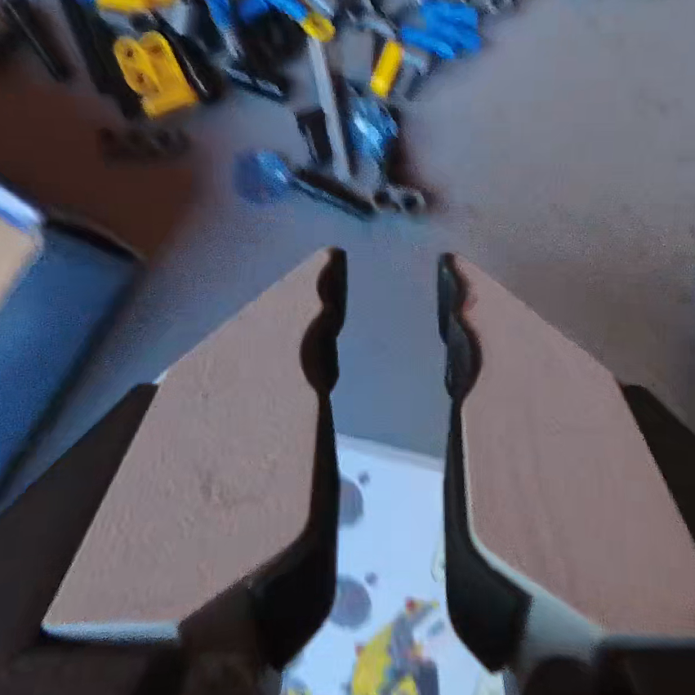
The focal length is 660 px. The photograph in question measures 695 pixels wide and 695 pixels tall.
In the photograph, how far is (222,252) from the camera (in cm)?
19.2

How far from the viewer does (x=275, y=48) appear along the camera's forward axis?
18.8 cm

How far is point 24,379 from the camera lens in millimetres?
161

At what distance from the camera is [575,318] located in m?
0.191

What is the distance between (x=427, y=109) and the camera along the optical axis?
0.627ft

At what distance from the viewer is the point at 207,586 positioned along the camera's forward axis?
0.230 feet

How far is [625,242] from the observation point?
0.191 meters

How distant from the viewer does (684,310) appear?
19.0 cm

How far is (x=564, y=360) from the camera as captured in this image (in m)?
0.097
